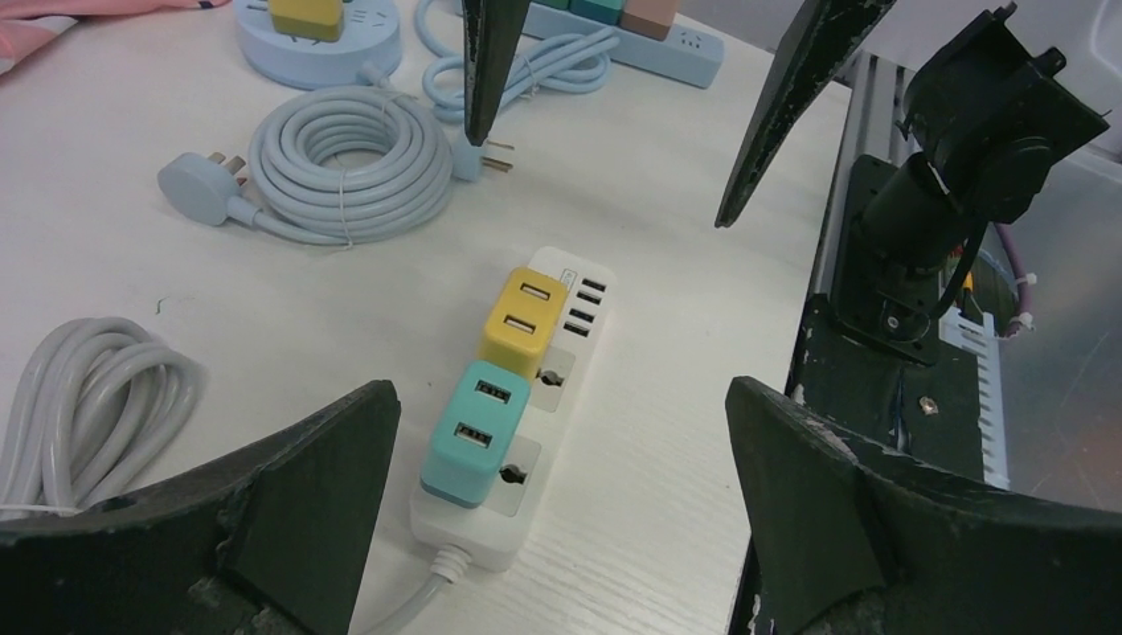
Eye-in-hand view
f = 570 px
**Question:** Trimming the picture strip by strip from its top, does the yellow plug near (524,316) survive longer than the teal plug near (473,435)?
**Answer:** no

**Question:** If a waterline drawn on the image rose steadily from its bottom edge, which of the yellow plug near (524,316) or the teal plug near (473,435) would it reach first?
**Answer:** the teal plug

